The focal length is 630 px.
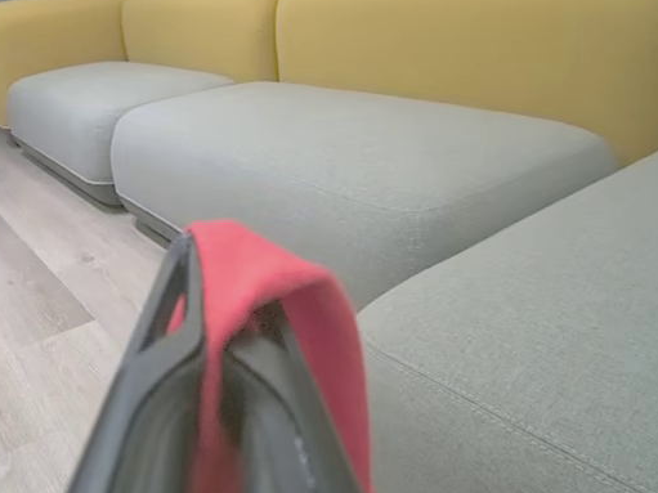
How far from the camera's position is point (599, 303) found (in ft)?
2.043

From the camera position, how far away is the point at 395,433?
0.623m

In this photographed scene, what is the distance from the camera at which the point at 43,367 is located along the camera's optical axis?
3.957 feet

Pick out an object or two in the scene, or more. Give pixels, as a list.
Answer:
- red cloth (253, 286)

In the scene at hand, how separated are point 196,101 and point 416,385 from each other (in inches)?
47.58

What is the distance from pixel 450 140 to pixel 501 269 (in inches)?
19.12

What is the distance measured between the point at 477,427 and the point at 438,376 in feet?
0.188

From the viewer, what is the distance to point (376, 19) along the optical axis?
64.74 inches

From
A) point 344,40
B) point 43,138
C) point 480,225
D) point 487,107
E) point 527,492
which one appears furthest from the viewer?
point 43,138

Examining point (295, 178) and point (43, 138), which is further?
point (43, 138)

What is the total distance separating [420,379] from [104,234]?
1.409 m

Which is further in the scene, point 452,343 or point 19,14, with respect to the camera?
point 19,14

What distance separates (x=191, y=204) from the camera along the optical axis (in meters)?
1.445

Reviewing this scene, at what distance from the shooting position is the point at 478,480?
0.556 m

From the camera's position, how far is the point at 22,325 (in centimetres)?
135.4

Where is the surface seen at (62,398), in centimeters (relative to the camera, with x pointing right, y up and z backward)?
(-48.8, -28.1, -112.4)

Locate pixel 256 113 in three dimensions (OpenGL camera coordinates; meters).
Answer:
(-0.168, 0.308, -1.425)

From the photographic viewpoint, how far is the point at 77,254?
5.535 feet
